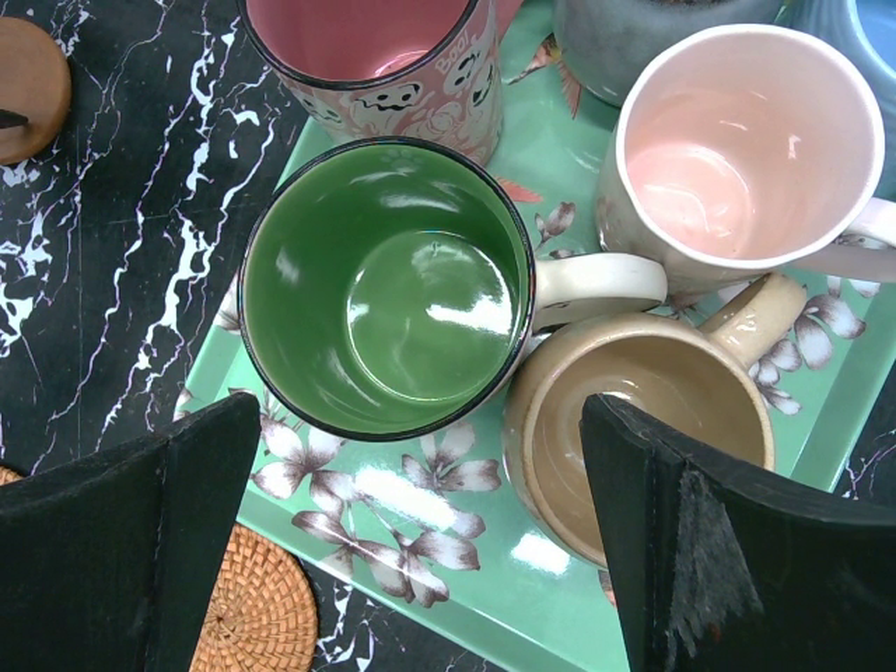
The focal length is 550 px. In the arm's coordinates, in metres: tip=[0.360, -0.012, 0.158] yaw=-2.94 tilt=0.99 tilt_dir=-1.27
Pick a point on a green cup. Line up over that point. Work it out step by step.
Green cup: at (396, 290)
Going straight down, the gripper lands at: (464, 400)
Gap right in the picture ≈ -0.034 m
Gap up in the picture ≈ 0.056 m
Picture right, in the arm's axes = (cos(yaw), sin(yaw)) = (cos(-2.94), sin(-2.94)) = (-0.980, -0.200)
Picture up, in the arm's axes = (-sin(yaw), cos(yaw)) = (0.200, -0.980)
Move = gap right * picture right + gap up * picture up = -0.034 * (-0.980, -0.200) + 0.056 * (0.200, -0.980) = (0.045, -0.048) m
New position = tip + move = (0.360, -0.012) + (0.045, -0.048) = (0.405, -0.060) m
Distance to move = sqrt(0.045^2 + (-0.048)^2) = 0.066 m
Already lined up (within 0.02 m)? 0.066 >= 0.02, so no
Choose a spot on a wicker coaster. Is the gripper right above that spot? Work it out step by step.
Wicker coaster: at (259, 626)
Going straight down, the gripper lands at: (464, 400)
Gap right in the picture ≈ -0.112 m
Gap up in the picture ≈ -0.120 m
Picture right, in the arm's axes = (cos(yaw), sin(yaw)) = (cos(-2.94), sin(-2.94)) = (-0.980, -0.200)
Picture up, in the arm's axes = (-sin(yaw), cos(yaw)) = (0.200, -0.980)
Move = gap right * picture right + gap up * picture up = -0.112 * (-0.980, -0.200) + (-0.120) * (0.200, -0.980) = (0.086, 0.140) m
New position = tip + move = (0.360, -0.012) + (0.086, 0.140) = (0.446, 0.128) m
Distance to move = sqrt(0.086^2 + 0.140^2) = 0.164 m
Lined up (within 0.02 m)? 0.164 >= 0.02, so no
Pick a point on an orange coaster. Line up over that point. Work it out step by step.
Orange coaster: at (35, 77)
Going straight down, the gripper lands at: (464, 400)
Gap right in the picture ≈ -0.258 m
Gap up in the picture ≈ 0.194 m
Picture right, in the arm's axes = (cos(yaw), sin(yaw)) = (cos(-2.94), sin(-2.94)) = (-0.980, -0.200)
Picture up, in the arm's axes = (-sin(yaw), cos(yaw)) = (0.200, -0.980)
Move = gap right * picture right + gap up * picture up = -0.258 * (-0.980, -0.200) + 0.194 * (0.200, -0.980) = (0.292, -0.139) m
New position = tip + move = (0.360, -0.012) + (0.292, -0.139) = (0.652, -0.151) m
Distance to move = sqrt(0.292^2 + (-0.139)^2) = 0.323 m
Already lined up (within 0.02 m)? 0.323 >= 0.02, so no
